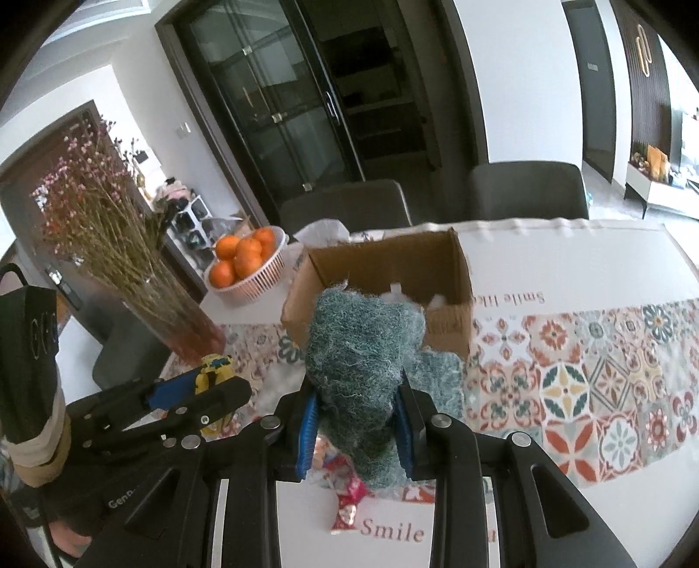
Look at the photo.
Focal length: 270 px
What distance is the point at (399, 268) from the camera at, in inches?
The camera is 16.6 inches from the point at (399, 268).
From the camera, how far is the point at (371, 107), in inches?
Its depth is about 98.8 inches.
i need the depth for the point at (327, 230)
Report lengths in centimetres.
57.4 centimetres, roughly.
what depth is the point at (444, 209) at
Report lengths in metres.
It's 1.688 metres away.
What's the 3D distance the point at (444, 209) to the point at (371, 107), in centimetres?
It comes to 185.1 centimetres.
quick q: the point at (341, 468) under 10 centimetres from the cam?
nope
